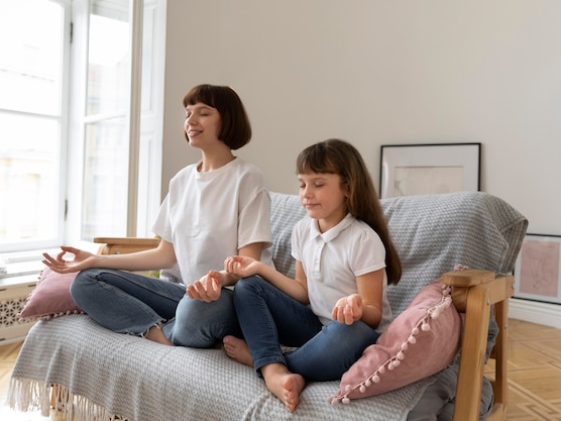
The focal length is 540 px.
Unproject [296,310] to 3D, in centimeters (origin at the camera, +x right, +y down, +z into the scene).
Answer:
(4, 26, 143)

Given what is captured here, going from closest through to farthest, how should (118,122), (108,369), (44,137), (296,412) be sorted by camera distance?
1. (296,412)
2. (108,369)
3. (118,122)
4. (44,137)

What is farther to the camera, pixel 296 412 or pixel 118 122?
pixel 118 122

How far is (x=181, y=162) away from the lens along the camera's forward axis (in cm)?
333

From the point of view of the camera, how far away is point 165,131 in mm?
3262

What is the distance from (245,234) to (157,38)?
7.21 feet

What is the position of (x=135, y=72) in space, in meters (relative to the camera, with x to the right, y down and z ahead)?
(-0.75, -0.71, 2.79)

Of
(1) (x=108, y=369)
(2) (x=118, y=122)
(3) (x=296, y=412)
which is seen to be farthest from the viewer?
(2) (x=118, y=122)

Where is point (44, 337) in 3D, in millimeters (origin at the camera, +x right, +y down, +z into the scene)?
(-702, 379, 1603)

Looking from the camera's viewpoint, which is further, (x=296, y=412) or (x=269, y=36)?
(x=269, y=36)

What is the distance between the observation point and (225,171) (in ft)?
5.56

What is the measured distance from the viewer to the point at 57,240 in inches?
139

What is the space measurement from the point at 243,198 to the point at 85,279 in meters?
0.52

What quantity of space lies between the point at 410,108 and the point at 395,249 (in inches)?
89.4

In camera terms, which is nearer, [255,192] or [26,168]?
[255,192]

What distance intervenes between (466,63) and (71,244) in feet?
8.91

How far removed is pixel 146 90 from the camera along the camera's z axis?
11.0 feet

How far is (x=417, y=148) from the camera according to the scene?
3.46 m

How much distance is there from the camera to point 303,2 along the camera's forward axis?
368 cm

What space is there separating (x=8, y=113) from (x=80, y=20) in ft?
2.44

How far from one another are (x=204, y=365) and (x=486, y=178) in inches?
100

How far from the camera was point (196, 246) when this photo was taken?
65.3 inches

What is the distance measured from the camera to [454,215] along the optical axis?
1565 millimetres
